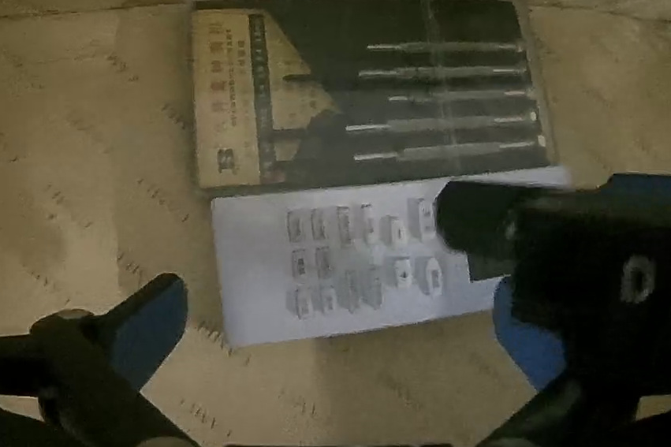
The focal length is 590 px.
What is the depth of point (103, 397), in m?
0.072
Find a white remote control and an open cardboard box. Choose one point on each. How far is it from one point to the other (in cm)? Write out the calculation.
White remote control: at (348, 268), depth ≈ 16.7 cm
Open cardboard box: at (9, 125), depth ≈ 17.3 cm
Offset across the image ≈ 11.9 cm
Depth offset = 17.3 − 16.7 = 0.6 cm
Distance = √(offset across the image² + depth offset²) = √(11.9² + 0.6²) = 11.9 cm
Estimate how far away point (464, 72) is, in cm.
20.2
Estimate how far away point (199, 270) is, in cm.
17.8
